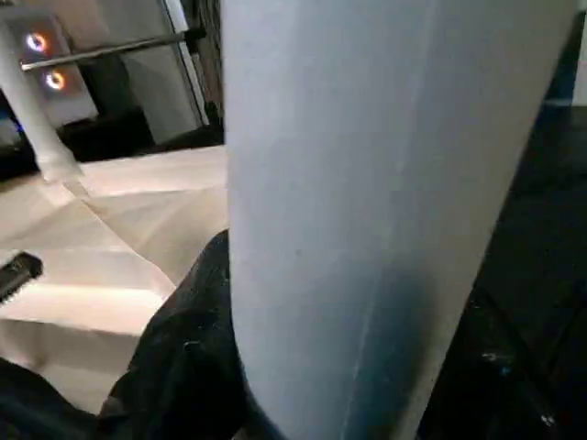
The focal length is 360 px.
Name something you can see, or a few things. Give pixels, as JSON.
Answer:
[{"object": "slanting leg", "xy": [385, 184]}]

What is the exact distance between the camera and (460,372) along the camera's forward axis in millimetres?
66
